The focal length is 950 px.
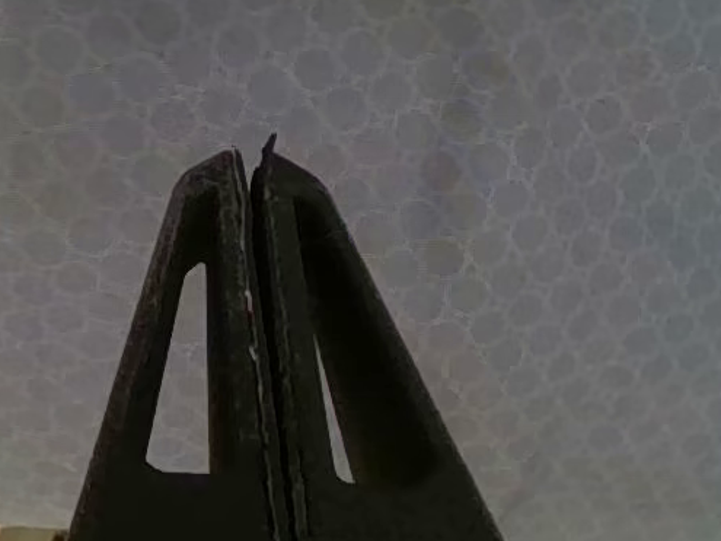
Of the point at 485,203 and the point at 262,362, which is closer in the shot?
the point at 262,362

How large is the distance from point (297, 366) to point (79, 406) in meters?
0.09

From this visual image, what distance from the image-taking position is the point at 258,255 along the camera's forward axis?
99 mm

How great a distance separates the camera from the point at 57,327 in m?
0.15

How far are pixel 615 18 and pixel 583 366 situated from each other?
55 mm

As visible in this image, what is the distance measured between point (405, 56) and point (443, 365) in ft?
0.16

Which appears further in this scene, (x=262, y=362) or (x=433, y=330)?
(x=433, y=330)

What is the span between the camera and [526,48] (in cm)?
13.8

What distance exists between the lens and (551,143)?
0.14 meters

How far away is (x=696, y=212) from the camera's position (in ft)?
0.53

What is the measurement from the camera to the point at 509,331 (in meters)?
0.15

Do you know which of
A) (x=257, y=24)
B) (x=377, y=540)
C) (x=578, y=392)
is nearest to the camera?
(x=377, y=540)

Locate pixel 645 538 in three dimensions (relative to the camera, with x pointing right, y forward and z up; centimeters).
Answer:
(5.1, 19.4, -5.0)

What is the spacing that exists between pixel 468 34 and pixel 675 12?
33 millimetres

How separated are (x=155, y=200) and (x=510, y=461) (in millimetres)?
75

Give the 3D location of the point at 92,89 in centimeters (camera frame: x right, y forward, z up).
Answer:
(-3.8, 12.9, 2.5)

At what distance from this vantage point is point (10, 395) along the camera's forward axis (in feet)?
0.52

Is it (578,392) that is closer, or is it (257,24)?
(257,24)

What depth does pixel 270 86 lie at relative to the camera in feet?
0.42

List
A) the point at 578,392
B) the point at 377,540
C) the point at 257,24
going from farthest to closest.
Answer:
the point at 578,392, the point at 257,24, the point at 377,540

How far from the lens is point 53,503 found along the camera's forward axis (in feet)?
0.60

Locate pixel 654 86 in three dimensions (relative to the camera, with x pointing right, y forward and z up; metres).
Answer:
(0.042, 0.149, 0.027)

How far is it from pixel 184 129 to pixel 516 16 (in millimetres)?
48
